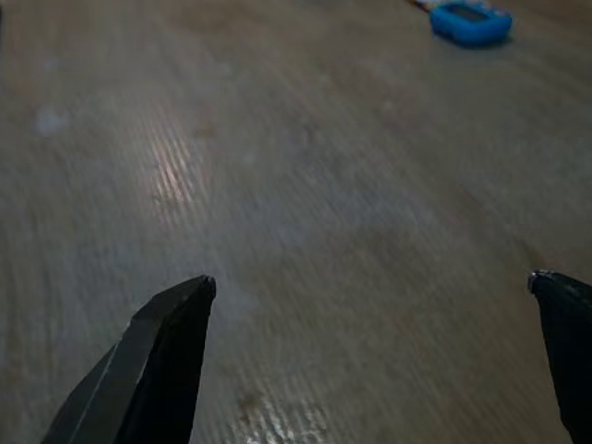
pixel x=556, y=145 z-depth: 31.9 centimetres
range to pixel x=141, y=67: 43.0 centimetres
camera range to pixel x=456, y=397: 18.9 centimetres
Euclidean distance pixel x=456, y=397 to pixel x=508, y=383: 2.0 centimetres
range pixel x=357, y=150 to pixel x=141, y=67: 20.6 centimetres
